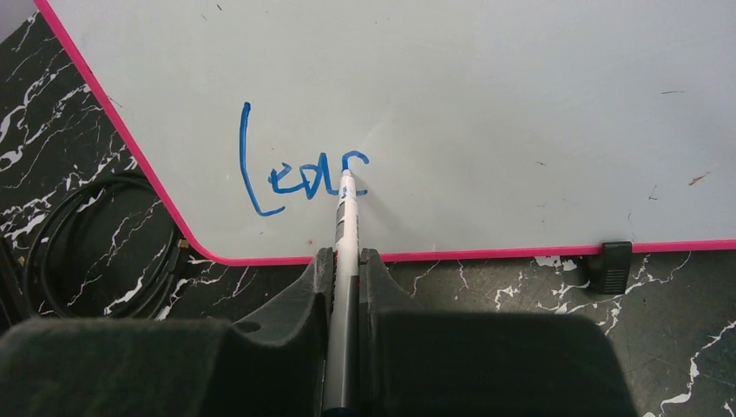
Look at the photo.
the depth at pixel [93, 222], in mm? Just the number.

324

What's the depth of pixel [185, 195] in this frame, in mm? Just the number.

222

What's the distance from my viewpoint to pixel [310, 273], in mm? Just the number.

113

